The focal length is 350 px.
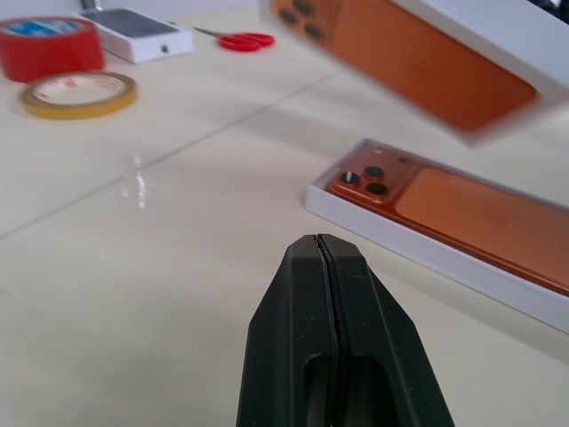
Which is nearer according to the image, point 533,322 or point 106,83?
point 533,322

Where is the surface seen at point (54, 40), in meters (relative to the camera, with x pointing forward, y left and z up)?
(0.359, 0.239, 0.182)

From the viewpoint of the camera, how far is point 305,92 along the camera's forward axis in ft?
1.31

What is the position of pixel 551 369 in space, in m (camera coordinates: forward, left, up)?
(0.164, -0.127, -0.074)

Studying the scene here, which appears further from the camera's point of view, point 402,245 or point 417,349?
point 402,245

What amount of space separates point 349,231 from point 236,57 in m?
0.37

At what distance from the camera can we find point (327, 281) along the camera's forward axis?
0.07 metres

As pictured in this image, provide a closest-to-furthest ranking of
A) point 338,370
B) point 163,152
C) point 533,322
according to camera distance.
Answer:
point 338,370, point 533,322, point 163,152

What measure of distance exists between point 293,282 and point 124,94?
34.7 centimetres

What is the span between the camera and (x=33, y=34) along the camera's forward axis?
1.172 feet

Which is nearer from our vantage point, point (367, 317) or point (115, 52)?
point (367, 317)

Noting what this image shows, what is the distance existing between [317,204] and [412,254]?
2.64 inches

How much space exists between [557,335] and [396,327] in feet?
0.57

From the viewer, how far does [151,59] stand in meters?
0.45

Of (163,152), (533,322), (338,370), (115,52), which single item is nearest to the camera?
(338,370)

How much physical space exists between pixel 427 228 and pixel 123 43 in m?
0.42

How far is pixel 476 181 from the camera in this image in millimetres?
243

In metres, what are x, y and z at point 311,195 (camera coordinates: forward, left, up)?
(0.231, -0.018, 0.013)

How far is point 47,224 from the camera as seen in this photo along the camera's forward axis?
0.707 ft

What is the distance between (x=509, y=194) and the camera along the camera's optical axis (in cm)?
23.2

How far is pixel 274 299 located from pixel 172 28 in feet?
1.65

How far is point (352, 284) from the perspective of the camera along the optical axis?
6.9 cm

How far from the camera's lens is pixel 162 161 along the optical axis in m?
0.28
